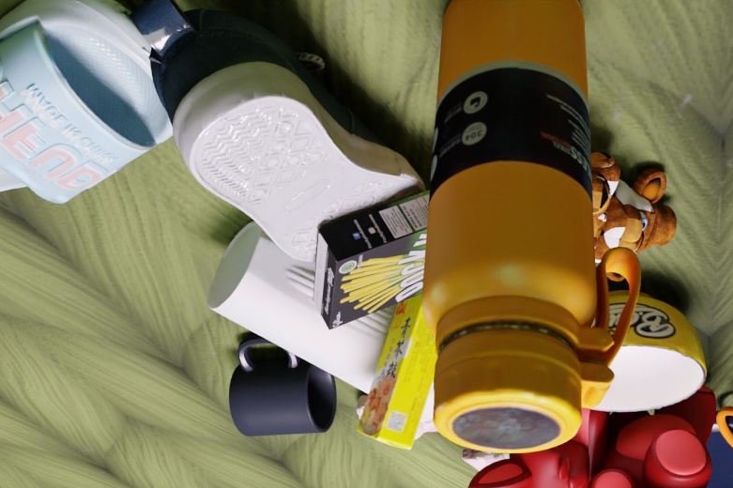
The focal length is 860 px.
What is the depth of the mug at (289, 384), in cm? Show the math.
Edges: (229, 385), (335, 385)
Physical size parallel to the image plane ≈ 9.8 cm
Size in the image = 335 - 229 = 106 px
Depth = focal length × physical size / size in the image = 860 × 9.8 / 106 = 79.5 cm
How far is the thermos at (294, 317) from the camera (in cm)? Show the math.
Edges: (221, 260), (381, 349)
Physical size parallel to the image plane ≈ 14.2 cm
Size in the image = √((381 - 221)² + (349 - 260)²) = 183 px
Depth = focal length × physical size / size in the image = 860 × 14.2 / 183 = 66.7 cm
